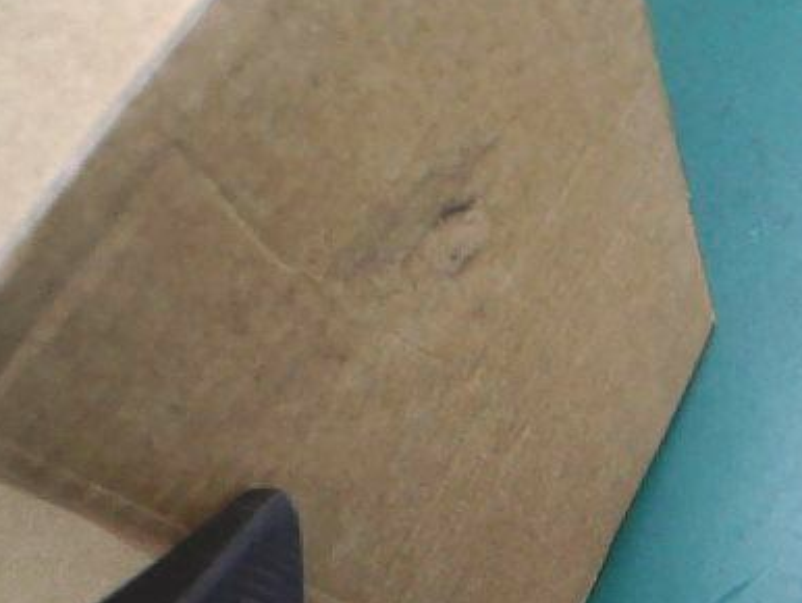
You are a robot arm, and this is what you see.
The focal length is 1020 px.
Per the wrist feed, pointing the jaws at the box at (x=287, y=188) needs a move up.
In this image, the box at (x=287, y=188) sits on the gripper's left.
